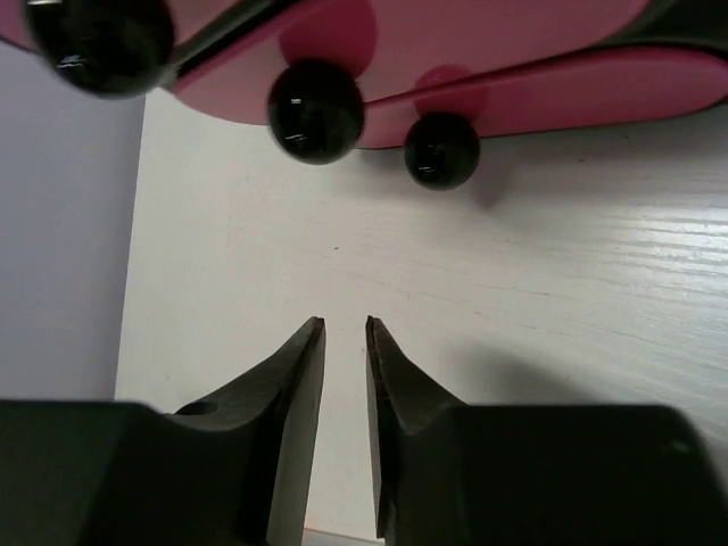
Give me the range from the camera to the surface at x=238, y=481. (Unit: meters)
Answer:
Depth: 0.054 meters.
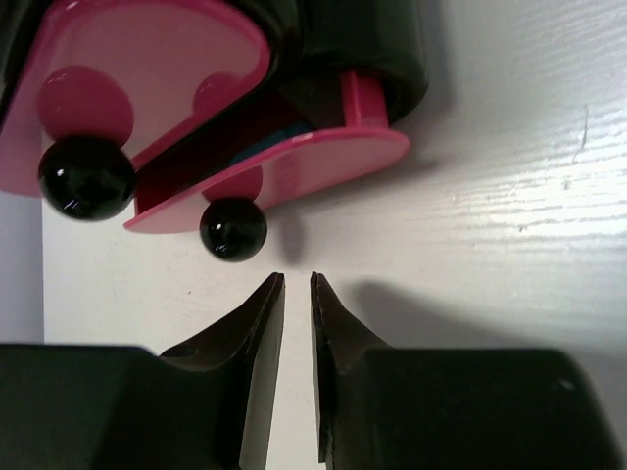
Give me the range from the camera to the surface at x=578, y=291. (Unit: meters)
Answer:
Depth: 0.109 meters.
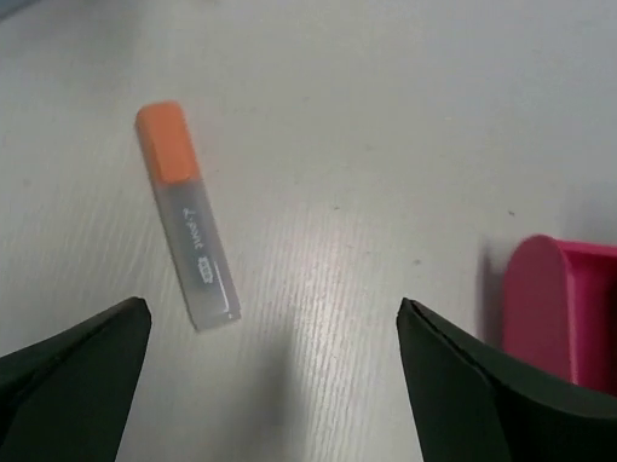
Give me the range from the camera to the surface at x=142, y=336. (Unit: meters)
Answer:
Depth: 0.143 meters.
